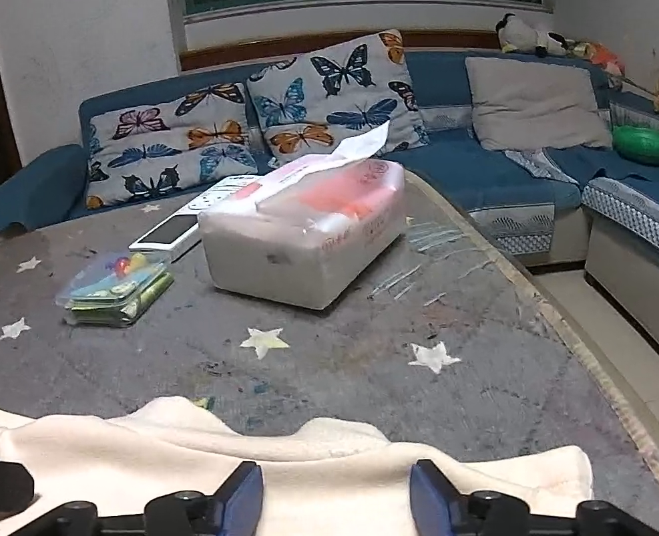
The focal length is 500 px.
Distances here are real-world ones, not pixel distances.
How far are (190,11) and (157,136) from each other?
1.043 metres

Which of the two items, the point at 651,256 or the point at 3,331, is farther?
the point at 651,256

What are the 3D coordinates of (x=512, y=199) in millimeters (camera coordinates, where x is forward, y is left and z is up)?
(1409, -541, 218)

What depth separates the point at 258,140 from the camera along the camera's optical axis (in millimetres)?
1866

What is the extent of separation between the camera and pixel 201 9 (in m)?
2.284

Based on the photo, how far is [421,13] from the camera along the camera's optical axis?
2324 millimetres

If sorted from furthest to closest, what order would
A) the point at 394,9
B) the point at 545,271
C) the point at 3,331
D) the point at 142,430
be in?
the point at 394,9 → the point at 545,271 → the point at 3,331 → the point at 142,430

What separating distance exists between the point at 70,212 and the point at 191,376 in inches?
59.61

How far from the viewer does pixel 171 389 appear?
0.228 metres

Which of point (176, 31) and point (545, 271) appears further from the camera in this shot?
point (176, 31)

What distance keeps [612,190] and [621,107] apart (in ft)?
2.661

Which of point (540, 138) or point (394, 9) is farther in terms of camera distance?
point (394, 9)

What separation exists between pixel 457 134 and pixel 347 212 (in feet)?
5.946

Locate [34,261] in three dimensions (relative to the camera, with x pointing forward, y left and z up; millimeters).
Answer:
(403, 272, 16)

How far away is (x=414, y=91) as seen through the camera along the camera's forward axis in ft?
6.174

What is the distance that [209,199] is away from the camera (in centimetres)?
43.1

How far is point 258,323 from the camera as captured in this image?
0.273m

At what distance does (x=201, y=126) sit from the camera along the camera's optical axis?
1717 millimetres

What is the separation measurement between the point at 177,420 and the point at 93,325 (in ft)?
0.473

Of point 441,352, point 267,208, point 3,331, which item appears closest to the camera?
point 441,352

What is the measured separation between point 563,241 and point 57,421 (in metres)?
1.549

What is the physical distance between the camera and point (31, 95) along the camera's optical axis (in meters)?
1.766

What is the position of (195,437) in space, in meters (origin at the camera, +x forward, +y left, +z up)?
(0.167, 0.049, -0.060)
